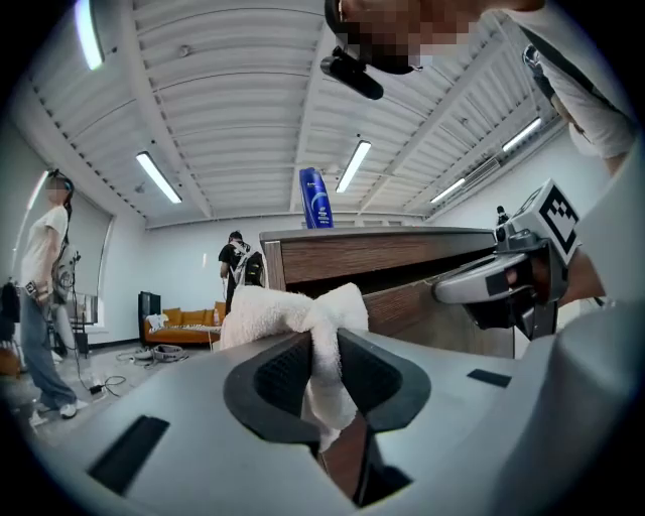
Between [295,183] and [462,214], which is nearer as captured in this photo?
[295,183]

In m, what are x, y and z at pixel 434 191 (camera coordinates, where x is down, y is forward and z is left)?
(-1.853, 3.728, -3.350)

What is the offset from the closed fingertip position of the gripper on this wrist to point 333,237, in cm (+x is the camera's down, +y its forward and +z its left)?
(-7.7, 9.8, -0.7)

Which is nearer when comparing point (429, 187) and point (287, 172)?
point (287, 172)

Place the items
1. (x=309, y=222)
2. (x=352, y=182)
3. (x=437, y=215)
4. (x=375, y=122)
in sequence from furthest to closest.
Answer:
(x=437, y=215), (x=352, y=182), (x=375, y=122), (x=309, y=222)

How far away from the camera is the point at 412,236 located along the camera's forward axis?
0.253 metres

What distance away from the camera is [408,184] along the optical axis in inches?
140.80

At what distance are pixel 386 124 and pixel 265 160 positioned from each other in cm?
212.3

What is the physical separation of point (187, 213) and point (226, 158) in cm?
195.2

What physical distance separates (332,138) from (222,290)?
3.640 meters

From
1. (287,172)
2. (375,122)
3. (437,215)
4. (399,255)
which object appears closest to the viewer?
(399,255)

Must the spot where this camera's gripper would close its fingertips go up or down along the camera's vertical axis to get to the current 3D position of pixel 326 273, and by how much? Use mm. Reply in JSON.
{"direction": "up", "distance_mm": 29}

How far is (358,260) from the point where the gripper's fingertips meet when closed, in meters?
0.115

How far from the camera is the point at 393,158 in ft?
8.877

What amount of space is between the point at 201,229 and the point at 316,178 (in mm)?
4068

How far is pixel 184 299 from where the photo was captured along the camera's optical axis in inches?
102.05

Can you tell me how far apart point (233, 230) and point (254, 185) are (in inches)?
48.07

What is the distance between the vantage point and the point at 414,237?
0.830 feet

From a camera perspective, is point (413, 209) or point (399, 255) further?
point (413, 209)

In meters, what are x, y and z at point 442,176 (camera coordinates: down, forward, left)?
(-2.108, 3.228, -3.285)

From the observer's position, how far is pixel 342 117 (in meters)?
1.769

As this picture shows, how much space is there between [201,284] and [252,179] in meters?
2.500

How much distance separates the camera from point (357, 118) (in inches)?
70.96

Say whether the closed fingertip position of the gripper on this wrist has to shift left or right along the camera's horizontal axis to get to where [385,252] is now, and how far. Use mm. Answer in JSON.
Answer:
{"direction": "right", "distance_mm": 89}

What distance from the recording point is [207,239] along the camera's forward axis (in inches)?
121.68

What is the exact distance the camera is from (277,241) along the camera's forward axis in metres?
0.184

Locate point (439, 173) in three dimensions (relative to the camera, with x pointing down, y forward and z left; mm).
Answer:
(-2166, 3203, -3168)
